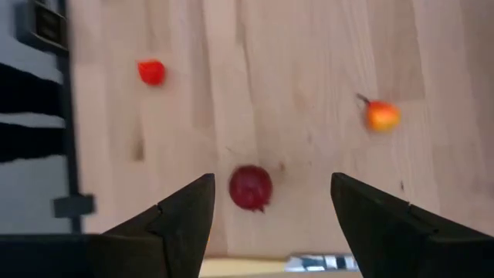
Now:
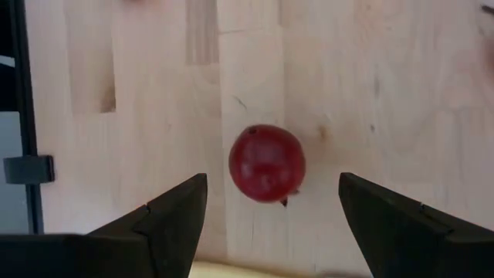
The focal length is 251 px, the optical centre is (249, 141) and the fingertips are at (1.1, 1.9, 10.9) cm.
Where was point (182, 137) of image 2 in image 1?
[193, 174]
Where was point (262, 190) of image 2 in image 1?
[248, 202]
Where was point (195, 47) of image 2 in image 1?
[199, 116]
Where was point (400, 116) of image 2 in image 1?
[324, 155]
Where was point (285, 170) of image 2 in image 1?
[261, 190]
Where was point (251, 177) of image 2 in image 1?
[241, 194]
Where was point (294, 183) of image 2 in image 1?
[267, 197]
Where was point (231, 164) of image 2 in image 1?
[230, 188]
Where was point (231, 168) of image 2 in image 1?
[230, 190]
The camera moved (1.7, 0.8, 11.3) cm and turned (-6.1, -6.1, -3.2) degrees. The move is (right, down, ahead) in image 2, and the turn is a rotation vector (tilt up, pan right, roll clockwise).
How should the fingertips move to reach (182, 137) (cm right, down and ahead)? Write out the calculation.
Same point in image 1: (193, 174)
Lens distortion: small
With the camera's turn undone = (193, 174) rotated by (6.1, 6.1, 3.2) degrees = (220, 144)
Shift in x = 220 − 182 = 38 px
Pixels from centre = 220 − 249 = -29 px
Depth = (focal length × move right − pixels from centre × move ahead) / shift = (251 × 1.7 − (-29) × 11.3) / 38 = (426.7 − (-327.7)) / 38 = 754.4 / 38 = 19.9 cm
Right of the camera = (x − centre x) × depth / focal length = (182 − 249) × 19.9 / 251 = -5.3 cm
Down from the camera = (y − centre y) × depth / focal length = (137 − 141) × 19.9 / 251 = -0.3 cm
Offset = (right, down, depth) − fingertips = (-5.3, -0.3, 19.9) − (1.1, 1.9, 10.9) = (-6.4, -2.2, 9.0) cm
Is that point where the fingertips would close? no
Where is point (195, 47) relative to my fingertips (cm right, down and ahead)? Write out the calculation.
Same point in image 1: (199, 116)
Lens distortion: small
With the camera's turn undone = (199, 116) rotated by (6.1, 6.1, 3.2) degrees = (228, 87)
Shift in y = 87 − 47 = 40 px
Pixels from centre = 87 − 141 = -54 px
Depth = (focal length × move down − pixels from centre × move ahead) / shift = (251 × 0.8 − (-54) × 11.3) / 40 = (200.8 − (-610.2)) / 40 = 811 / 40 = 20.3 cm
Right of the camera = (x − centre x) × depth / focal length = (195 − 249) × 20.3 / 251 = -4.4 cm
Down from the camera = (y − centre y) × depth / focal length = (47 − 141) × 20.3 / 251 = -7.6 cm
Offset = (right, down, depth) − fingertips = (-4.4, -7.6, 20.3) − (1.1, 1.9, 10.9) = (-5.5, -9.5, 9.4) cm
Is that point where the fingertips would close? no
